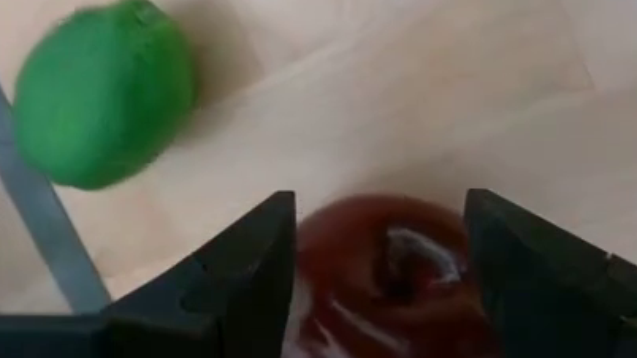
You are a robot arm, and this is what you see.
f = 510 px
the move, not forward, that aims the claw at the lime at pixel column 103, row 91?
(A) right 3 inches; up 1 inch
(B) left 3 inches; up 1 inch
B
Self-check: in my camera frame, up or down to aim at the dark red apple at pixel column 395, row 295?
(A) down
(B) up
A
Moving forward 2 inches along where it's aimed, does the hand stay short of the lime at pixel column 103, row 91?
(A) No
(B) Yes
A
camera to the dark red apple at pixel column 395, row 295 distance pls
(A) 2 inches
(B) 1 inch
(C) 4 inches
C
